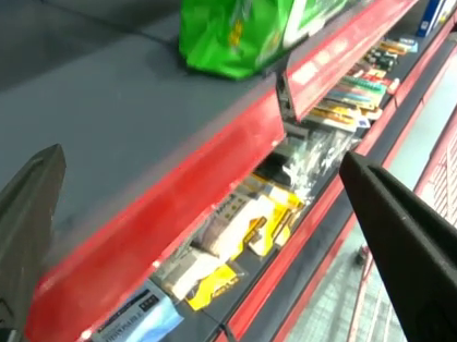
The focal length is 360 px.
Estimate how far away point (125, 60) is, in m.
0.29
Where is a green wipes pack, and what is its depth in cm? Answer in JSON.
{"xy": [250, 14], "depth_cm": 22.9}
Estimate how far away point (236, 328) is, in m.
0.58
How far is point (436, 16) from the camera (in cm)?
128.5
